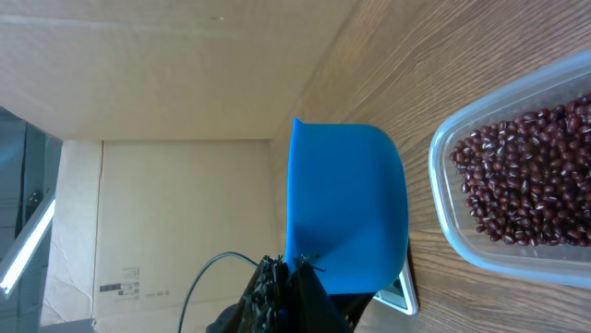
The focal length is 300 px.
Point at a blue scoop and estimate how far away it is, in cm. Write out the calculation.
Location: (347, 200)
Edge pixels: (345, 293), (350, 125)
Span in pixels = √((350 - 345)² + (293 - 125)²) = 168 px
Real span ≈ 6.3 cm
Distance = focal length · real span / span in pixels = 300 · 6.3 / 168 = 11.2 cm
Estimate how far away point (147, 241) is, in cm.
106.4
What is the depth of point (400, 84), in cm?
40.1
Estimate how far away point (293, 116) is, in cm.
91.1
